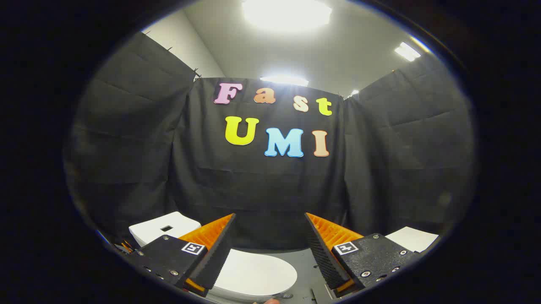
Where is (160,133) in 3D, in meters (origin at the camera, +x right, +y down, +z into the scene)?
(-1.004, -0.249, 0.902)

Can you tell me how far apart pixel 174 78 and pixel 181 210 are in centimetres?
152.1

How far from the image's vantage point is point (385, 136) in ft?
2.696

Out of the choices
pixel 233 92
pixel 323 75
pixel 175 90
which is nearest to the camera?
pixel 175 90

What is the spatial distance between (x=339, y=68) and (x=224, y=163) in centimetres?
298.9

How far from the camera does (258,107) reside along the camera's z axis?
1361 millimetres

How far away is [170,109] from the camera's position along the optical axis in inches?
38.54

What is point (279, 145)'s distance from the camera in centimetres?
128.7

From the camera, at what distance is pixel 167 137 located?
99.2cm

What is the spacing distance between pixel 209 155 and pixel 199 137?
0.224 meters

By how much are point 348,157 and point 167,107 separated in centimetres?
179.0

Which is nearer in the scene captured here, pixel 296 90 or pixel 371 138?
pixel 371 138

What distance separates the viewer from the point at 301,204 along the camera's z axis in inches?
47.26

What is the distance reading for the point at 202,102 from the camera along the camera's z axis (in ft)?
4.017

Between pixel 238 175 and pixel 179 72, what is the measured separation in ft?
4.765

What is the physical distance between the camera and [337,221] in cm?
106.9

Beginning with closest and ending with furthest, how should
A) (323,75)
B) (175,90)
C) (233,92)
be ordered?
(175,90) < (233,92) < (323,75)

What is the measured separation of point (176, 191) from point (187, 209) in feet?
0.736

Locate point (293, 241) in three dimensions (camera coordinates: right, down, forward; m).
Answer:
(0.186, 0.954, 1.133)

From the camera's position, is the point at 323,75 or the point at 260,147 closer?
the point at 260,147

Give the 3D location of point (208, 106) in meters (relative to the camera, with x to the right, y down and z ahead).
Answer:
(-0.687, -0.614, 1.231)

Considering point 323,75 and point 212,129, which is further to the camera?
point 323,75

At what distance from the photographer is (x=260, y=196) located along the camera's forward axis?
117.7 cm
